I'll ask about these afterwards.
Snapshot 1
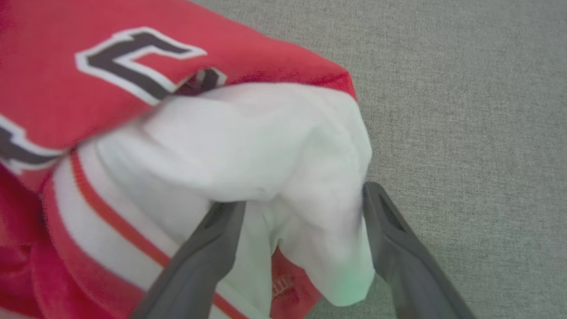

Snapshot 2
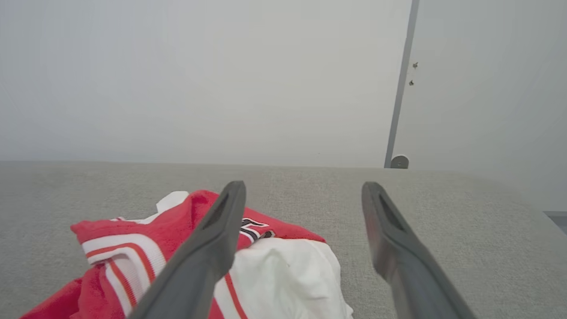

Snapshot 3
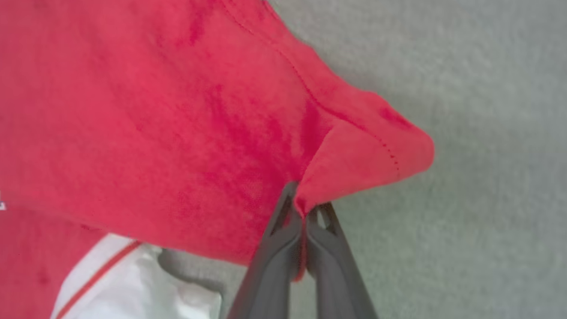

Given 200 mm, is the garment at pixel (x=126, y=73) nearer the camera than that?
Yes
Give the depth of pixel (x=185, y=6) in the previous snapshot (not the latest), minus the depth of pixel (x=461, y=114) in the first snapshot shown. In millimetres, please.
345
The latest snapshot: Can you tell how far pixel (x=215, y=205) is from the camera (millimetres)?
146
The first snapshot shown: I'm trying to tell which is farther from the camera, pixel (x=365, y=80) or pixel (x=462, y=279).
pixel (x=365, y=80)
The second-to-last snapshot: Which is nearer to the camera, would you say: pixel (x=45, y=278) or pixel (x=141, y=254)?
pixel (x=141, y=254)
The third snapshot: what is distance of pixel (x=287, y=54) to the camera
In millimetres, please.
138
